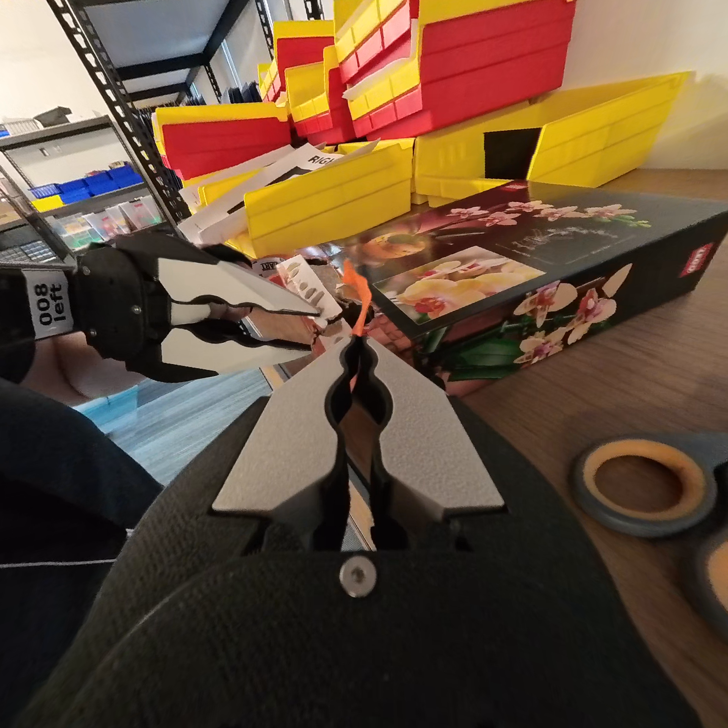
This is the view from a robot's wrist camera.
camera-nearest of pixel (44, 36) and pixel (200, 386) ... pixel (200, 386)
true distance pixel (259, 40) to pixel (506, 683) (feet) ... 6.5
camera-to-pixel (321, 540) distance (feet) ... 0.5
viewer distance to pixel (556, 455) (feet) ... 0.5
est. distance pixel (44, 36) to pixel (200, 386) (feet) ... 14.3
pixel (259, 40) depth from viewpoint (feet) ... 4.3
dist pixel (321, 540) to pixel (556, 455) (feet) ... 0.4
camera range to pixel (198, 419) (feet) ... 6.6
